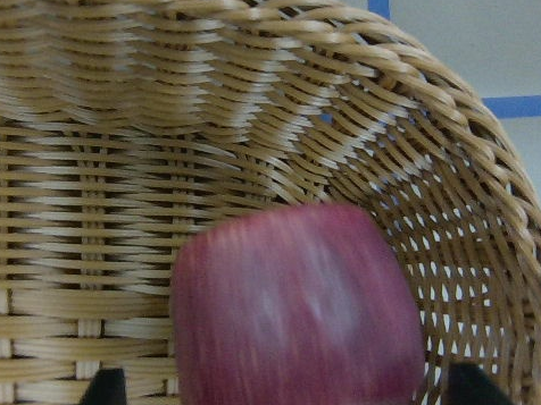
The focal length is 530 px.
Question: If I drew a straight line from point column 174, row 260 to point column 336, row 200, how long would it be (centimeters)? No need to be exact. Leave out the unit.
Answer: 7

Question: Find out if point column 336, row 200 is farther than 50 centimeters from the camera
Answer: No

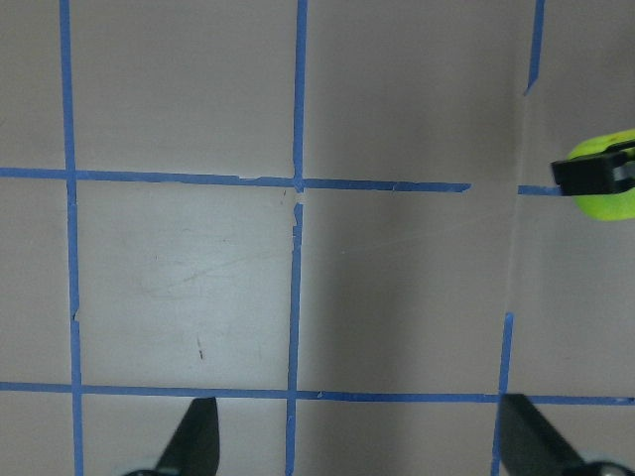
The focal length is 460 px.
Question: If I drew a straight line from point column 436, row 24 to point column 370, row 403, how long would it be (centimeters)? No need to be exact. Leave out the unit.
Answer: 41

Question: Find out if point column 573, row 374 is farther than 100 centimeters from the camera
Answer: No

